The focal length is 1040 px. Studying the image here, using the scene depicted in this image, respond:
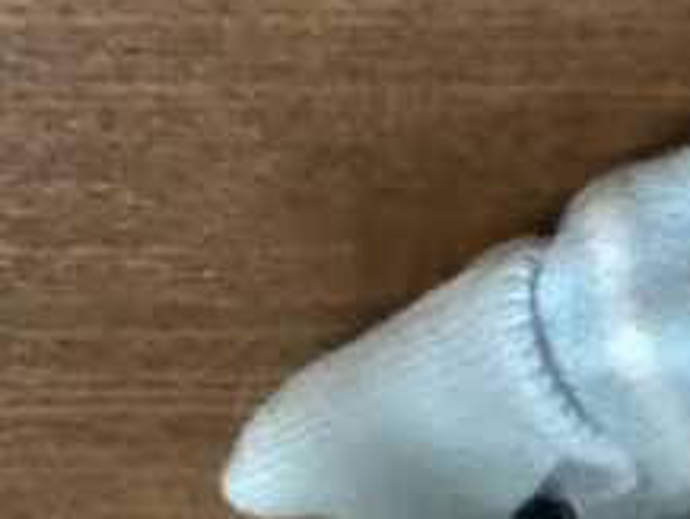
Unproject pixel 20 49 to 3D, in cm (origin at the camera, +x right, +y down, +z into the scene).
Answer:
(-2.2, -1.5, 7.4)

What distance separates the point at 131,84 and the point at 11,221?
1.7 centimetres

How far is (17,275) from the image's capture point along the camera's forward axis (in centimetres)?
8.7

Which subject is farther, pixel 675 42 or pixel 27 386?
pixel 27 386

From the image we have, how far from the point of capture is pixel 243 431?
97mm

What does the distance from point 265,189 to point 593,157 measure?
0.025m

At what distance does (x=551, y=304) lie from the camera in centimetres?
8.1

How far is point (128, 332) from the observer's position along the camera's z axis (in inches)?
3.56

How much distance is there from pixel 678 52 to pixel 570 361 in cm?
2.6

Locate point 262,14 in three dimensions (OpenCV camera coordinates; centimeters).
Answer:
(-0.5, -1.7, 7.0)

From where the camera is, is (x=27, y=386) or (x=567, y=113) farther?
(x=27, y=386)

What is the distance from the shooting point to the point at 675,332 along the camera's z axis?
79mm

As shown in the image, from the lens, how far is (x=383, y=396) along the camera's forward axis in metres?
0.088

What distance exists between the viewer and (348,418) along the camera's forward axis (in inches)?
3.56

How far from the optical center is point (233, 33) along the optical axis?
2.82 inches

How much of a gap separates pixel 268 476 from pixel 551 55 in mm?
47

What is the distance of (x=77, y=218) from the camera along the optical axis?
8.3 centimetres

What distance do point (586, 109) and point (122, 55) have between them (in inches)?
1.30

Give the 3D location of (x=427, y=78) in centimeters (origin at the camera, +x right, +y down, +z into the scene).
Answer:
(0.6, -1.3, 7.2)

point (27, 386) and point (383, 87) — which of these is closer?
point (383, 87)
